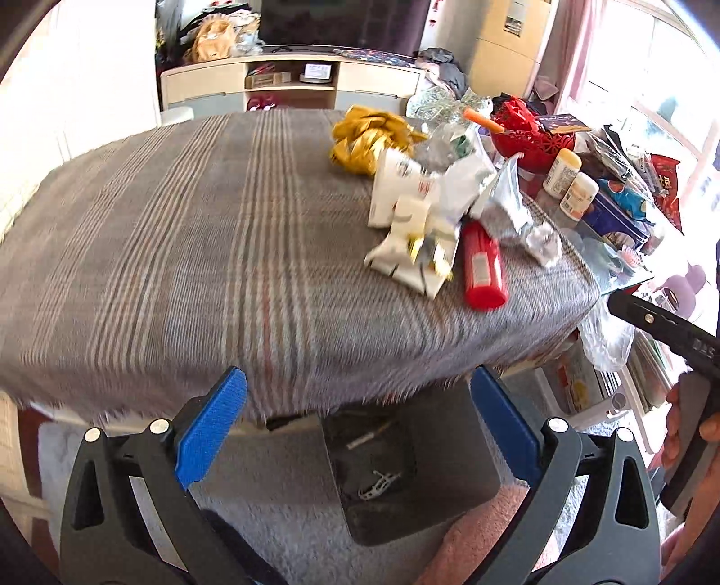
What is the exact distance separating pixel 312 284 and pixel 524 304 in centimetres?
18.5

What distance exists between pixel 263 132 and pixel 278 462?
561 millimetres

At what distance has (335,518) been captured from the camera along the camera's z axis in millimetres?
361

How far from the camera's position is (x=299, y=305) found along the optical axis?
18.5 centimetres

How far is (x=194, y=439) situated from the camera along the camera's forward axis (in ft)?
0.21

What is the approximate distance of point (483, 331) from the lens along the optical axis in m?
0.20

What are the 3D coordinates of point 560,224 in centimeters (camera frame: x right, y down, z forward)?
(36.5, -11.9, 40.1)

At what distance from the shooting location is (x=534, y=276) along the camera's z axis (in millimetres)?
249

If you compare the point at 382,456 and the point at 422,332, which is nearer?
the point at 422,332

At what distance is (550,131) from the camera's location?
15.85 inches

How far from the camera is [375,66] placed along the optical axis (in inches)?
44.12

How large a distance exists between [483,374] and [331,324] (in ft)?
0.35

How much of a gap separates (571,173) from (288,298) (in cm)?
53.0

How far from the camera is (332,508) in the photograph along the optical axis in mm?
372

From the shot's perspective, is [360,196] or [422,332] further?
[360,196]

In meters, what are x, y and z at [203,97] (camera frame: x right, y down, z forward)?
(-0.840, -1.023, 1.034)

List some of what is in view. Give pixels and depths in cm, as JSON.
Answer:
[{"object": "pale stick", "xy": [369, 434], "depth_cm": 46.7}]

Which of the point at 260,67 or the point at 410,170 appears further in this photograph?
the point at 260,67
